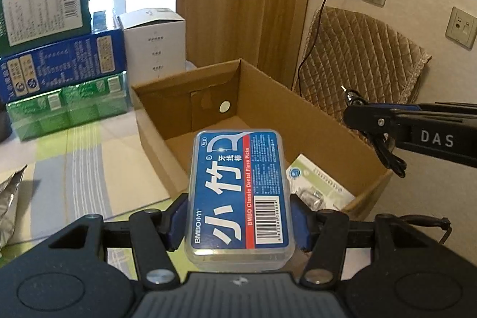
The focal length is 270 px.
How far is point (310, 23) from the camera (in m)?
0.903
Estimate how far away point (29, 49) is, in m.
0.360
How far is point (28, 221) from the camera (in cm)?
31.1
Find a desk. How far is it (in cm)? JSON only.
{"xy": [75, 163], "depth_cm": 41.9}
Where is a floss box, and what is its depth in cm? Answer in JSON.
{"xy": [240, 192], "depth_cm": 13.4}
